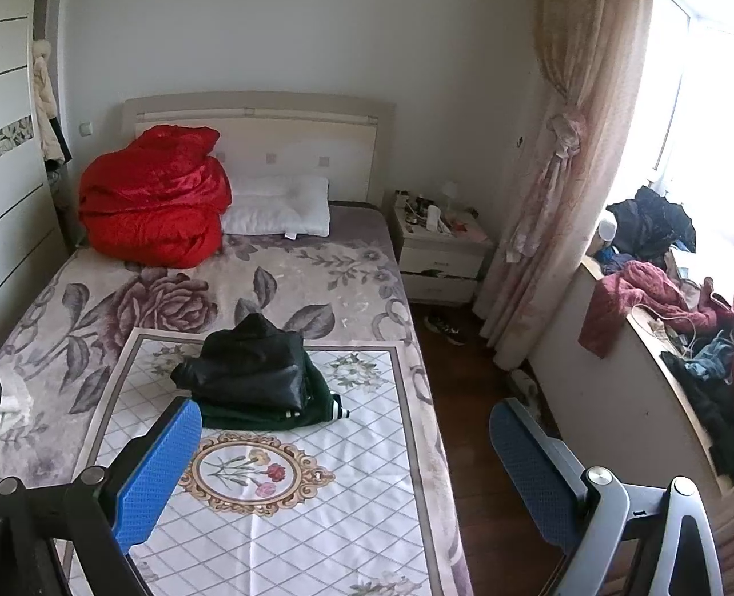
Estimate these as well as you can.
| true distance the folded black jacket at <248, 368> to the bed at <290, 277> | 54 centimeters |
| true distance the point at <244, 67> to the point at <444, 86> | 102 centimeters |
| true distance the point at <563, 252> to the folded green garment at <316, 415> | 112 centimeters |
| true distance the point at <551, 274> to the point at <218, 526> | 142 centimeters |
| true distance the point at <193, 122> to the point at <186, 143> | 33 centimeters |
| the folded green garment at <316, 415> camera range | 81 centimeters |
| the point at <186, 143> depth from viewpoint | 125 centimeters |
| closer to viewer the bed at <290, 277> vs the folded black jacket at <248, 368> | the folded black jacket |
